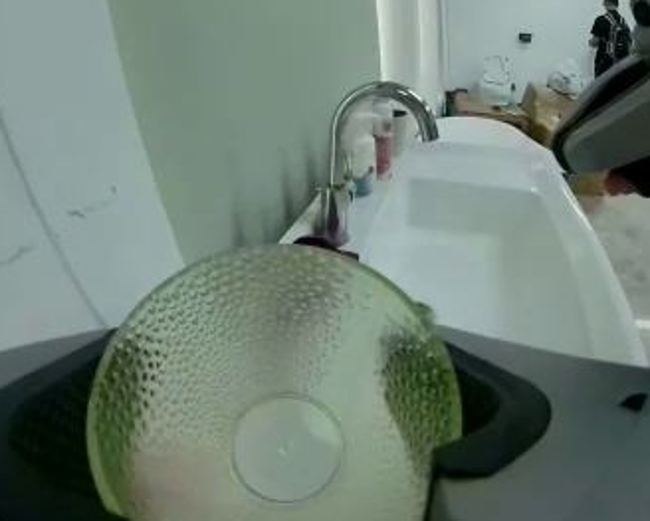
Who is nearer to the camera, pixel [145, 171] or pixel [236, 80]?
pixel [145, 171]
Which one is deeper in the image, pixel [80, 165] or pixel [203, 123]?
pixel [203, 123]
checking depth order, pixel [185, 165] or pixel [104, 315] nearer the camera?
pixel [104, 315]
